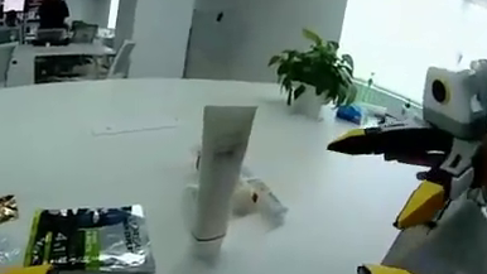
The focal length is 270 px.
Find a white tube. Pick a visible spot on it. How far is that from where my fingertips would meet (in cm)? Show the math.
Where the fingertips would meet: at (204, 252), depth ≈ 12.4 cm
White tube: at (227, 124), depth ≈ 24.6 cm
Forward = object depth - fingertip depth = 24.6 - 12.4 = 12.2 cm
Right of the fingertips ≈ 1.9 cm
Down from the fingertips ≈ -7.3 cm
Total distance = √(forward² + right² + down²) = √(12.2² + 1.9² + (-7.3)²) = 14.3 cm
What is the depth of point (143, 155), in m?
0.529
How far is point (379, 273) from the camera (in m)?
0.085
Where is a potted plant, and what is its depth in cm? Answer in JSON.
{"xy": [314, 76], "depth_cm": 98.7}
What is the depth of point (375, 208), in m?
0.470
